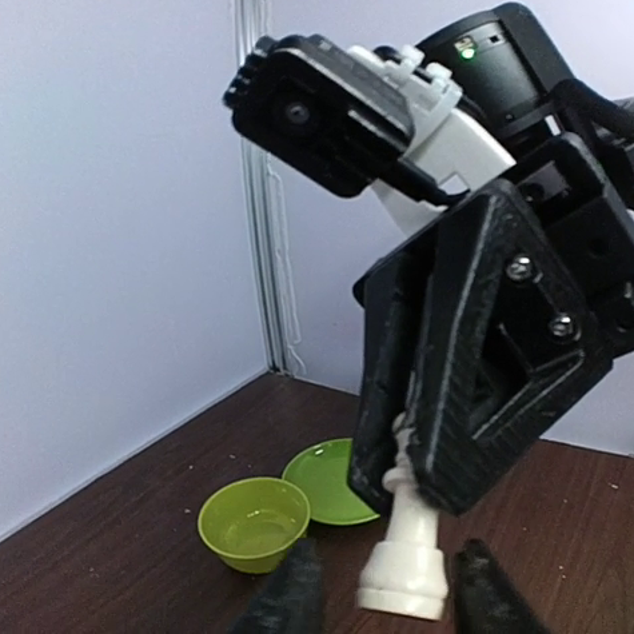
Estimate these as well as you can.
I need to move sideways to line up with the lime-green bowl near <252, 519>, and the move is 144 mm left.
From the viewpoint of this photo, the lime-green bowl near <252, 519> is 437 mm away.
